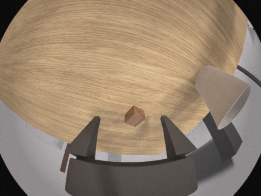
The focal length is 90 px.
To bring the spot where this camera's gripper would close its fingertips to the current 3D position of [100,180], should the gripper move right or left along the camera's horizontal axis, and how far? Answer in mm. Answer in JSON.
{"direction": "left", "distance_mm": 25}

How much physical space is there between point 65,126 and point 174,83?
11.90 inches

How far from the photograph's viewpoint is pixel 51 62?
0.319 ft

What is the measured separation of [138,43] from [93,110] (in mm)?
143

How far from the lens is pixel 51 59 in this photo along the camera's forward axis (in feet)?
0.31

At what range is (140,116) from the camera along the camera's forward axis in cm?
14.6

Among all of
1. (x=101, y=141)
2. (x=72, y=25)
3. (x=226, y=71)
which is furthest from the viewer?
(x=101, y=141)

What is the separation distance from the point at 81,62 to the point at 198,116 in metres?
0.30

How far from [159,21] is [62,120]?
300mm

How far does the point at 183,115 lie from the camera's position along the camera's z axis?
0.18m

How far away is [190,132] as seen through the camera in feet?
5.37

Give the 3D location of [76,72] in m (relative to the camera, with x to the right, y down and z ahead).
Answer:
(-0.083, -0.039, 0.114)

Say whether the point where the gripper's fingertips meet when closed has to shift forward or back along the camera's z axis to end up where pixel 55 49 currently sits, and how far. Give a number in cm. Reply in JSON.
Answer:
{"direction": "back", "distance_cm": 4.0}

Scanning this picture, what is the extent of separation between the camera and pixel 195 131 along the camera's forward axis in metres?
1.67

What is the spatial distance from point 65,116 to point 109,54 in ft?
0.61

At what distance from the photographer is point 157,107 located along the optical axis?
164 mm

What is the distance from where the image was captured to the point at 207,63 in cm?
10.5

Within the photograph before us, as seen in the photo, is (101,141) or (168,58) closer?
(168,58)

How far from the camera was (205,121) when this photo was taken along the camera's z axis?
813 mm

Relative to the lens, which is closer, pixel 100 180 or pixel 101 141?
pixel 100 180

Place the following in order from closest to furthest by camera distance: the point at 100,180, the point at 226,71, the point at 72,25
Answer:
1. the point at 100,180
2. the point at 72,25
3. the point at 226,71

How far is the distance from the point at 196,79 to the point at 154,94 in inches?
3.31

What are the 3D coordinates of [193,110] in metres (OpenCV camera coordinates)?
(0.153, 0.030, 0.176)

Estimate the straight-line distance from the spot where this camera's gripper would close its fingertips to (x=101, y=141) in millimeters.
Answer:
195

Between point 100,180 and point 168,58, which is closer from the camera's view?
point 100,180

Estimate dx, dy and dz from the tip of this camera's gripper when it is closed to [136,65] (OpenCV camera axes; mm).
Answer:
(9, -74, -12)

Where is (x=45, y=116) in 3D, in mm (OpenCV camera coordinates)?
(-276, 60, 184)
